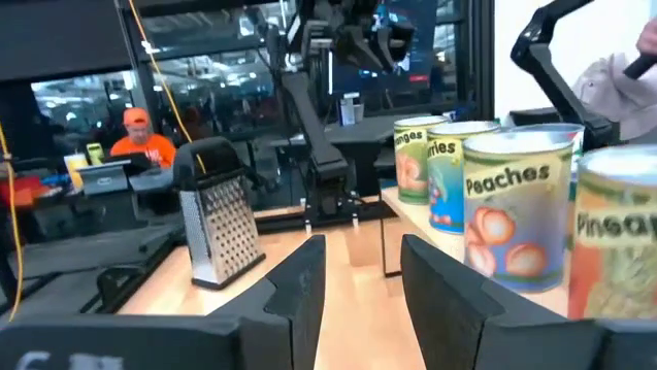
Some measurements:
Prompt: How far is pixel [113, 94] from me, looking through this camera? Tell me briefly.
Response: In camera coordinates, pixel [113, 94] has a depth of 321.9 cm.

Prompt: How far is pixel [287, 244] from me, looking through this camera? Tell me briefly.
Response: In camera coordinates, pixel [287, 244] has a depth of 70.2 cm.

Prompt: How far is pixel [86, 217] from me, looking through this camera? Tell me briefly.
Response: In camera coordinates, pixel [86, 217] has a depth of 336.6 cm.

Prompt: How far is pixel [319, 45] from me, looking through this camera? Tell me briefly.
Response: In camera coordinates, pixel [319, 45] has a depth of 50.3 cm.

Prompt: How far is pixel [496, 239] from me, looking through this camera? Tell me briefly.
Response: In camera coordinates, pixel [496, 239] has a depth of 22.2 cm.

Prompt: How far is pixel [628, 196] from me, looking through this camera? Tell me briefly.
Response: In camera coordinates, pixel [628, 196] has a depth of 13.2 cm.

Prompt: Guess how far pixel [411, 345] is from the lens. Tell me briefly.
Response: The depth of pixel [411, 345] is 38.2 cm.

